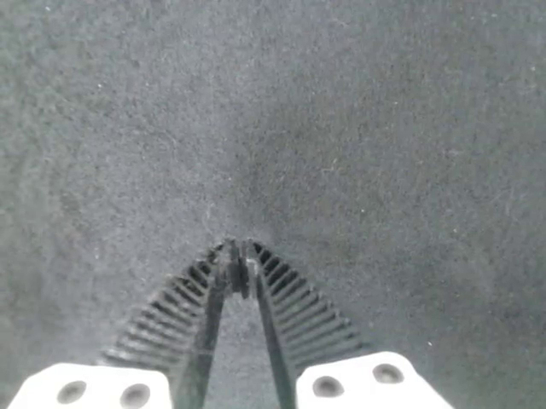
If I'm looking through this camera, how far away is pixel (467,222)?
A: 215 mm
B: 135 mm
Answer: B
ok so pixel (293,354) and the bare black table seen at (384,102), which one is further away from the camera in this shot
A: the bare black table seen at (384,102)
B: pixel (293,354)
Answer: A
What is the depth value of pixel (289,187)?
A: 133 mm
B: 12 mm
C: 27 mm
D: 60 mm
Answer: A
